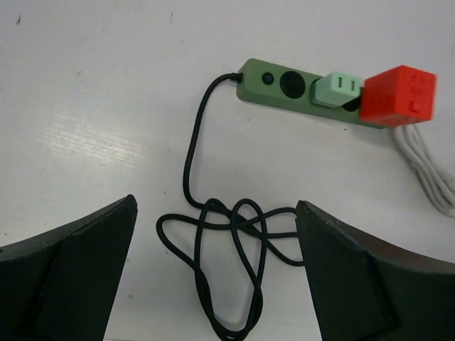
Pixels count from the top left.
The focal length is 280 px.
**Question:** As the camera sees it, how much left or right, up or down, and forward or back does the green power strip near (269, 84) need to travel to get to the red block near (397, 96)?
[1] left by 15.0 cm, down by 1.8 cm, back by 1.8 cm
[2] right by 15.0 cm, down by 1.8 cm, back by 1.8 cm
**Answer:** 2

**Question:** Does the teal cube-shaped plug measure less than 2.5 cm in width?
[1] Yes
[2] No
**Answer:** 2

**Question:** With the wrist camera held in place, toward which side should the teal cube-shaped plug be moved to centre it horizontally in the image?
[1] right
[2] left
**Answer:** 2

